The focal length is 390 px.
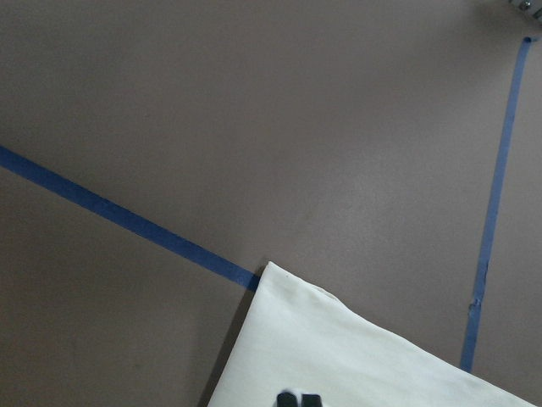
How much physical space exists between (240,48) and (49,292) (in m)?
0.204

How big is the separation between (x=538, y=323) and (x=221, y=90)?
0.969 feet

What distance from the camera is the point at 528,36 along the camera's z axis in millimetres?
403

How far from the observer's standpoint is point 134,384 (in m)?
0.206

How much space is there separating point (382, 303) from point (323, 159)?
0.351 ft

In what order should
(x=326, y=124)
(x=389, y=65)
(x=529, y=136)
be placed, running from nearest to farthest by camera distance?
(x=326, y=124) → (x=389, y=65) → (x=529, y=136)

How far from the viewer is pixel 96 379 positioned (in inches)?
7.94

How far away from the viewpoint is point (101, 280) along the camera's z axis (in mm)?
216

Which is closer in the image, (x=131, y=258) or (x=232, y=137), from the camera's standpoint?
(x=131, y=258)

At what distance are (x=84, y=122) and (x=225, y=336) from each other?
0.153 m

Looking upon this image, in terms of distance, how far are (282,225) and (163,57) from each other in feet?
0.460

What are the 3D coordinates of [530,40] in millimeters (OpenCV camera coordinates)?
(266, -170, 402)

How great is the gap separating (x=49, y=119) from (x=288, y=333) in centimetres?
19.1

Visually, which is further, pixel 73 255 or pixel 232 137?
pixel 232 137

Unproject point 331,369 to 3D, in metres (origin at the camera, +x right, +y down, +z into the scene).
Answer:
(0.036, 0.099, 0.238)

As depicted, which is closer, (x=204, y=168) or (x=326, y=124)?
(x=204, y=168)

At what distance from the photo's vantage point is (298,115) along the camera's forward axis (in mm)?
287

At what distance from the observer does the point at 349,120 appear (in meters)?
0.300

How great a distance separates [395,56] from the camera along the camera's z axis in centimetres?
33.6

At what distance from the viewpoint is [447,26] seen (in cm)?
36.8

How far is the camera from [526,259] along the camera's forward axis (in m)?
0.316

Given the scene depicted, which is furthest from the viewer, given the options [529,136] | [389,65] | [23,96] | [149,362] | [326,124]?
[529,136]

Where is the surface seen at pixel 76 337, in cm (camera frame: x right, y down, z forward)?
(-10.1, 6.9, 20.5)
